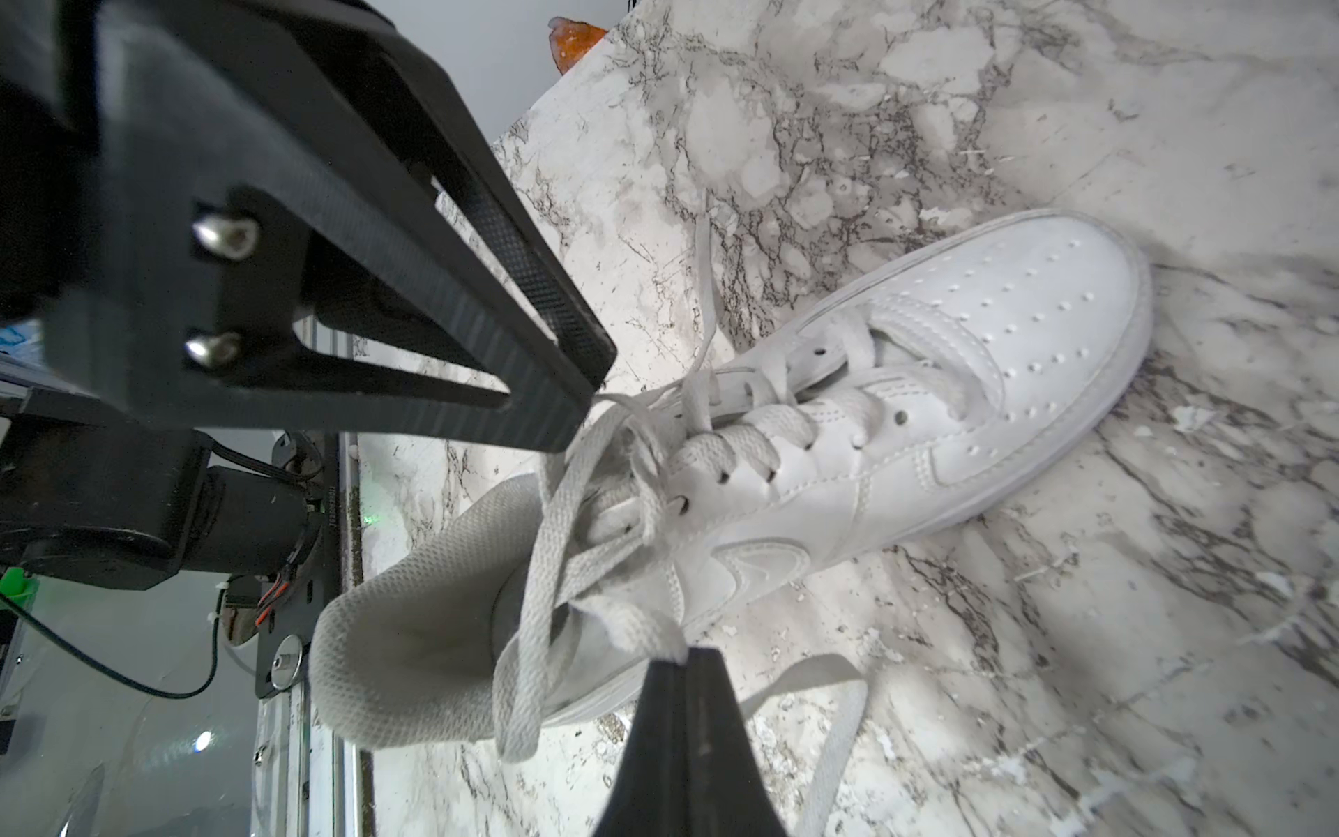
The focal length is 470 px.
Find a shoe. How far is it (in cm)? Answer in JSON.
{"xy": [918, 396], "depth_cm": 12.6}
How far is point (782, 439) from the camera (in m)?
0.125
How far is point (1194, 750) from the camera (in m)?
0.133
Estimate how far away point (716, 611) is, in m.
0.141
